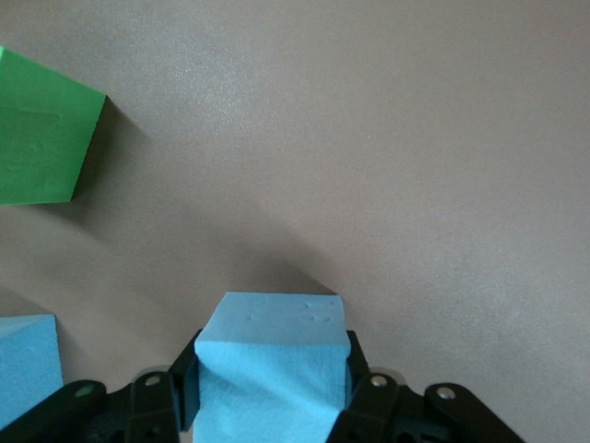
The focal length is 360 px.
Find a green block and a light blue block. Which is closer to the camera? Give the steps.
Green block: at (50, 113), depth ≈ 15.2 cm
Light blue block: at (273, 351), depth ≈ 13.0 cm
Comparison: 13.0 < 15.2
Closer: light blue block
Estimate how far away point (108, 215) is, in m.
0.188
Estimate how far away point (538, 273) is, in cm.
18.1
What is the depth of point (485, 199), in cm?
17.8
